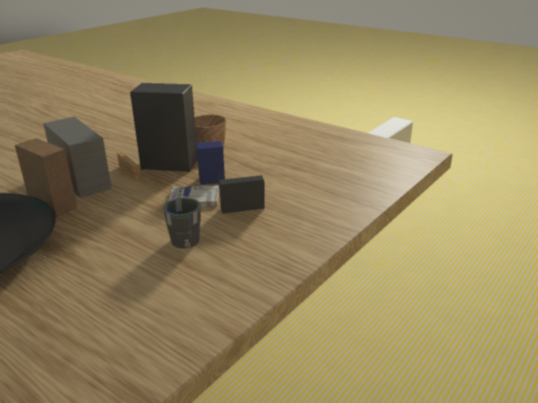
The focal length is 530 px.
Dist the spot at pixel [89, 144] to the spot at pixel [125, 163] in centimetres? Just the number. 9
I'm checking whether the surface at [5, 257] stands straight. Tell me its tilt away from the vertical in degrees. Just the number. 90
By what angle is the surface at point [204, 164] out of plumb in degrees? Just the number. 0
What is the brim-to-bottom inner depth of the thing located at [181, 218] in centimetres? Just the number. 4
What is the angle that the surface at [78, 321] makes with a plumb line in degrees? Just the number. 90
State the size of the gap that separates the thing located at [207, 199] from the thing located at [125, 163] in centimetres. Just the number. 7
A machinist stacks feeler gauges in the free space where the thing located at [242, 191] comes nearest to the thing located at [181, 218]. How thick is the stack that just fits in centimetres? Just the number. 6
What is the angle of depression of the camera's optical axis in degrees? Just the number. 29
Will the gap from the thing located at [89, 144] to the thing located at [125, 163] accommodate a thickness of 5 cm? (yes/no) No.
